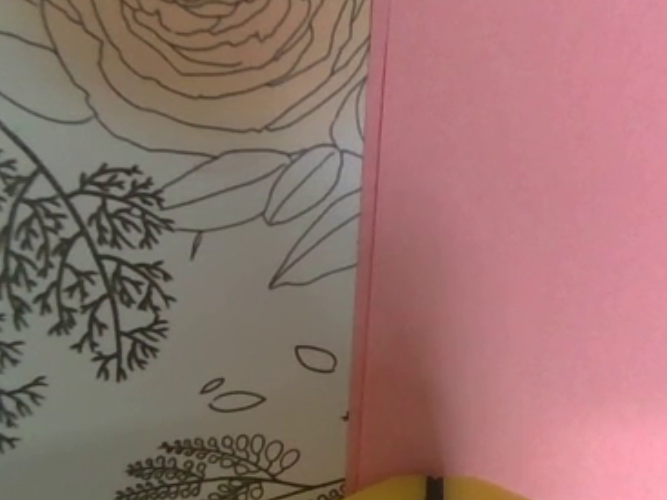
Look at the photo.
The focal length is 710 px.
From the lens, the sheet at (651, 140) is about 8.8 cm away.
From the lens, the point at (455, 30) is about 7.9 cm away.
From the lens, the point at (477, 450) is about 9.3 cm away.
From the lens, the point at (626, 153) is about 8.7 cm away.
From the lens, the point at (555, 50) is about 8.2 cm away.
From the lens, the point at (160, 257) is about 7.9 cm away.
